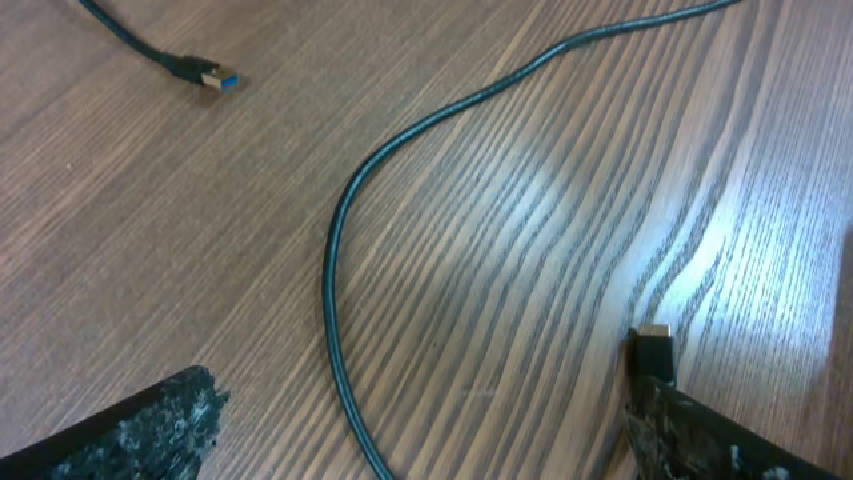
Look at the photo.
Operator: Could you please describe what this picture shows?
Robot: A dark cable and connectors, one with a blue tip, are on a brown wood-grain surface, with dark gripper fingers at the lower edges.
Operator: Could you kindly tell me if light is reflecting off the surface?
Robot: Yes, it is.
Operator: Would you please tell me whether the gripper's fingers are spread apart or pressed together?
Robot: Spread apart
Operator: How far must the end effector move forward until its tips are level with the blue-tipped plug at (217, 79), in mm?
Robot: 148
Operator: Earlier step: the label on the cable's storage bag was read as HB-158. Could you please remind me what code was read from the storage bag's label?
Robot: HB-158
Operator: what's the in-plane offset to the blue-tipped plug at (217, 79) from the tool tip's line
(in mm)
Robot: 100 to the left and 51 up
